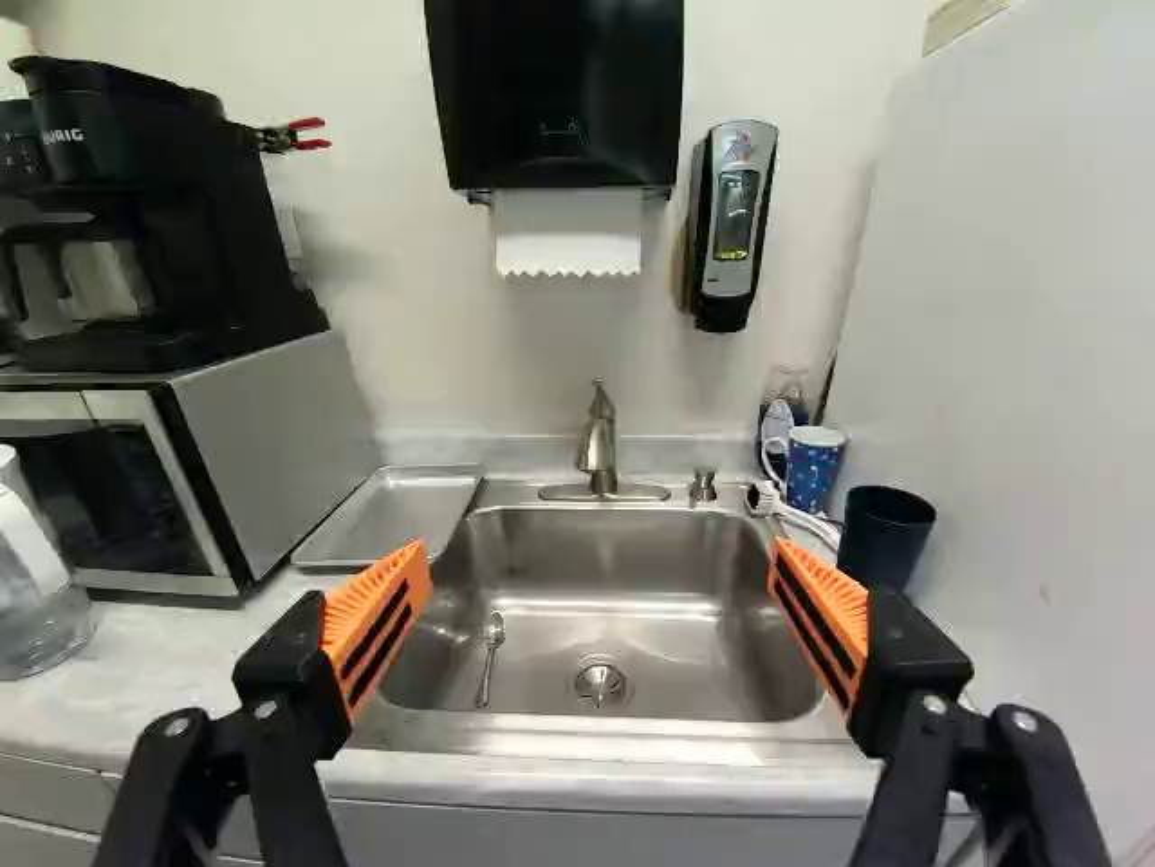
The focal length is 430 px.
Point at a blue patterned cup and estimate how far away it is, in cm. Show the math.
Pixel: (816, 468)
Opposite edges: (807, 512), (819, 426)
Apparent size = sqrt((819 - 807)^2 + (512 - 426)^2) = 87 px
Physical size ≈ 15.4 cm
Depth = focal length * physical size / apparent size = 430 * 15.4 / 87 = 76.1 cm
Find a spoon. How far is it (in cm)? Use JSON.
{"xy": [489, 663], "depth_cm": 74.3}
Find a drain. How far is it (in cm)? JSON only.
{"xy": [603, 681], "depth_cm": 73.6}
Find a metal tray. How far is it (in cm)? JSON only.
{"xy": [390, 519], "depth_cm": 78.6}
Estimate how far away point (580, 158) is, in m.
0.52
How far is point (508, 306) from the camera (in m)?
0.82
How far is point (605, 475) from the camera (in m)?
0.82
